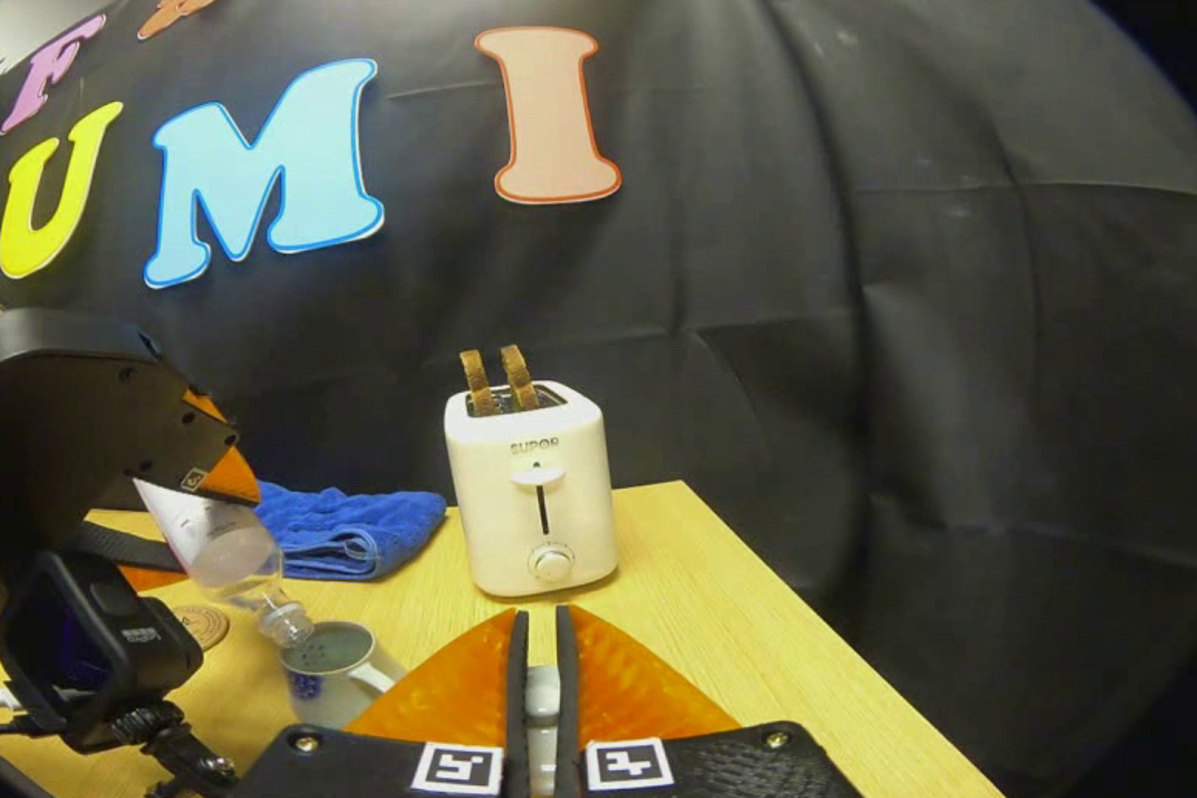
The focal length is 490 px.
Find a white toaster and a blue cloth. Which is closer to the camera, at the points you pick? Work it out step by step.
White toaster: pixel (529, 456), depth ≈ 34.6 cm
Blue cloth: pixel (351, 537), depth ≈ 42.7 cm
Depths: 34.6 < 42.7
Answer: white toaster
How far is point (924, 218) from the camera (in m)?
0.351
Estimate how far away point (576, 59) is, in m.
0.516
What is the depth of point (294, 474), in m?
0.572
